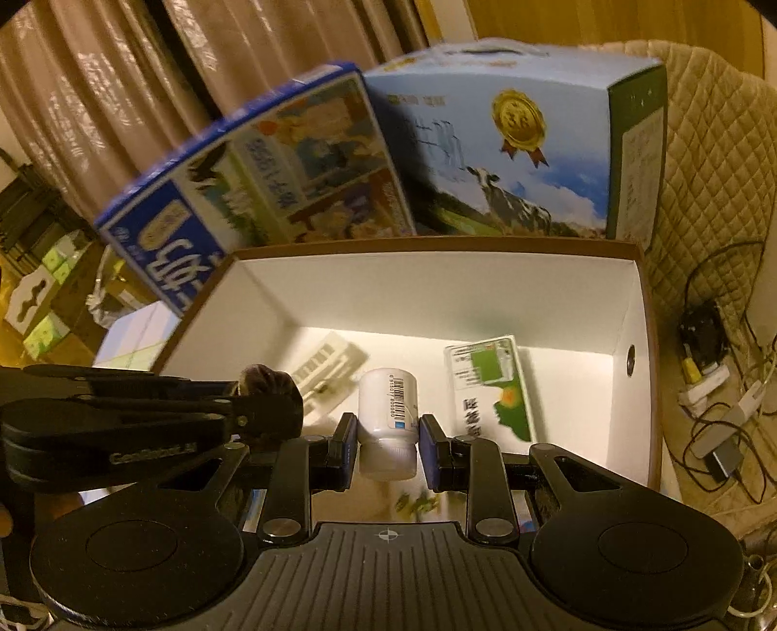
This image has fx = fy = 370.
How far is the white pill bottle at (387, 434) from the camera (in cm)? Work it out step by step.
Physical span ≈ 4.5 cm
Edge pixels: (387, 368), (387, 481)
Span in pixels = 481 − 368 = 113 px
Depth = focal length × physical span ÷ span in pixels = 370 × 4.5 ÷ 113 = 14.7 cm
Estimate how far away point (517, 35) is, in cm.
28.6
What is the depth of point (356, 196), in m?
0.338
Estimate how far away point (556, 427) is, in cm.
24.4
